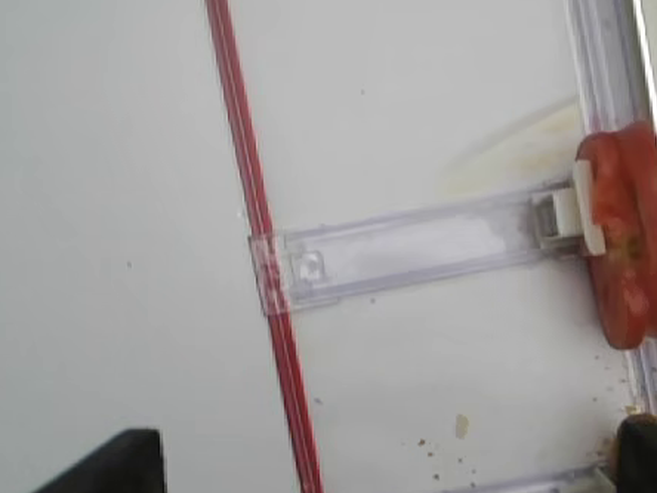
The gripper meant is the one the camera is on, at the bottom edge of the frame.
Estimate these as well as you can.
How far ahead along the tool axis is the red strip from the TCP?
[A] 0.263 m
[B] 0.458 m
Answer: [A] 0.263 m
What would it take, sideways and vertically, for the arm to point at the red strip?
[A] left by 0.074 m / down by 0.063 m
[B] right by 0.074 m / up by 0.063 m
[C] right by 0.074 m / down by 0.063 m
[D] left by 0.074 m / up by 0.063 m
Answer: [D] left by 0.074 m / up by 0.063 m
